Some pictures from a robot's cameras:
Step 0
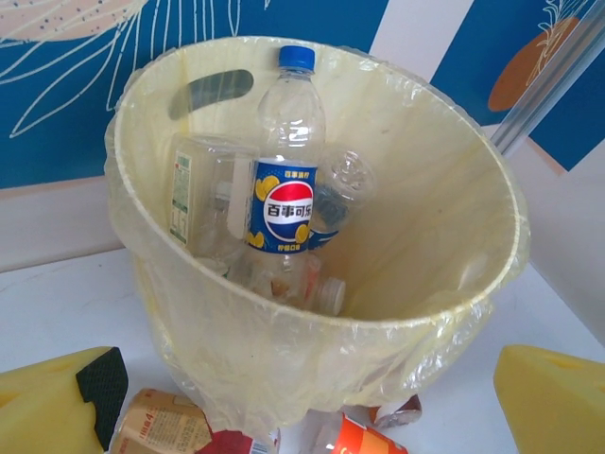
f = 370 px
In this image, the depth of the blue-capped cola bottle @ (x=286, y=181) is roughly 305 mm.
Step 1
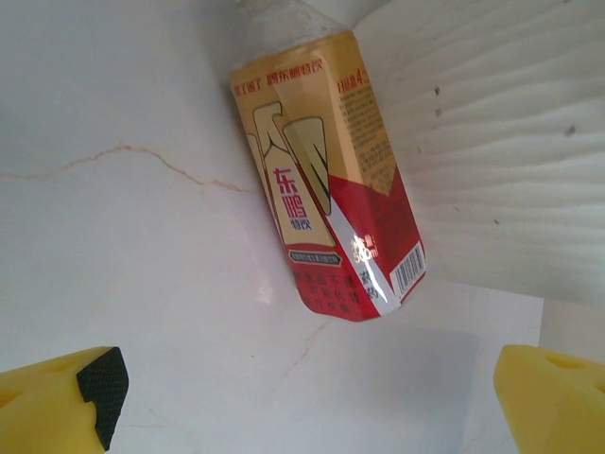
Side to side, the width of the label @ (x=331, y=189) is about 67 mm.
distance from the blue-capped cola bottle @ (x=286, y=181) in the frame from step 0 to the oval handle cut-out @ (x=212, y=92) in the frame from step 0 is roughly 98 mm
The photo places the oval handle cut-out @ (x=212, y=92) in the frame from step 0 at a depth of 311 mm.
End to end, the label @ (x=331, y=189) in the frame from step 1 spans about 131 mm.
